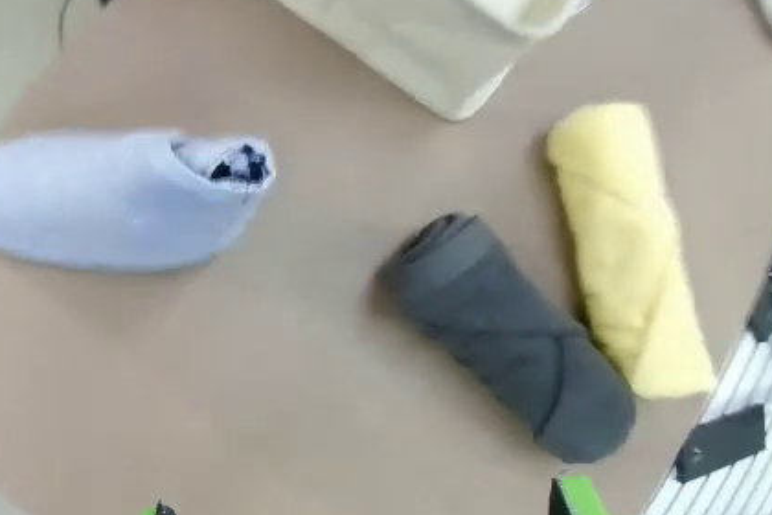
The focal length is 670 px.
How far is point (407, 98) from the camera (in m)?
0.486
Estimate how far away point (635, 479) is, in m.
0.504
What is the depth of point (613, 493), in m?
0.501
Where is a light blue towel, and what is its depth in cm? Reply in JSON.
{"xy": [160, 199], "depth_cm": 29.1}
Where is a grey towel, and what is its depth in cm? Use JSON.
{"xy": [454, 282], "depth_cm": 40.4}
